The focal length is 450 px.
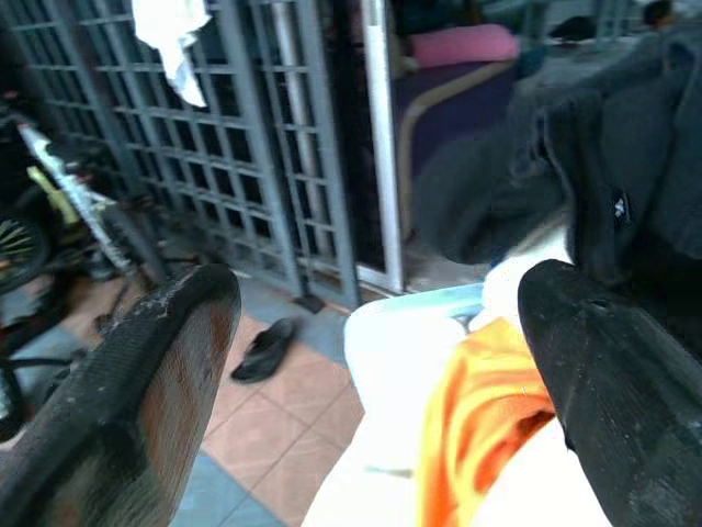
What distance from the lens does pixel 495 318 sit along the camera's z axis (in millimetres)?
241

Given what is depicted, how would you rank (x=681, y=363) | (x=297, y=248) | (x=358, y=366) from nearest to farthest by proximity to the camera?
(x=681, y=363) < (x=358, y=366) < (x=297, y=248)

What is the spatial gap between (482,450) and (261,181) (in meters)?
1.059

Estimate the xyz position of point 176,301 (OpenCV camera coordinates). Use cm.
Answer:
(-3.0, 0.7, 7.4)

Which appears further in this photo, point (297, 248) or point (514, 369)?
point (297, 248)

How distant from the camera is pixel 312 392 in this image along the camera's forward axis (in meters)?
1.059

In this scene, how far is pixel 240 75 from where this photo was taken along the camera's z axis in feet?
3.303

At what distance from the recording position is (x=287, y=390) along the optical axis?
1.074 meters

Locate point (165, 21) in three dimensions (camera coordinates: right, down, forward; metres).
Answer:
(-0.436, -0.548, 1.023)

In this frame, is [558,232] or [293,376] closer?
[558,232]

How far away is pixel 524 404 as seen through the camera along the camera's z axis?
200mm

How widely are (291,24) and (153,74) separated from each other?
0.528 m

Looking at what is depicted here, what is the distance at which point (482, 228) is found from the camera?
24.0 cm

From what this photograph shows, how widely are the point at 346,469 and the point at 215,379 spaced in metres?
0.246

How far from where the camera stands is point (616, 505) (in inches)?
2.69

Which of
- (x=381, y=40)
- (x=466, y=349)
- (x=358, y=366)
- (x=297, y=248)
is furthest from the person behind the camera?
(x=297, y=248)

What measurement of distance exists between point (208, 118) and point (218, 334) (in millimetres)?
1209

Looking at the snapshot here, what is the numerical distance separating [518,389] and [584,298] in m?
0.141

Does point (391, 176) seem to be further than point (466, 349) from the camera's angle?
Yes

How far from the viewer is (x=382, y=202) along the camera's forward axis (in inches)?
45.04

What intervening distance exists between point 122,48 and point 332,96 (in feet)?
2.366

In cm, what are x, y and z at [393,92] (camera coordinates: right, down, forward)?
(8.6, -37.8, 101.0)

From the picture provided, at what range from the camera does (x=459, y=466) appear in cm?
20.6
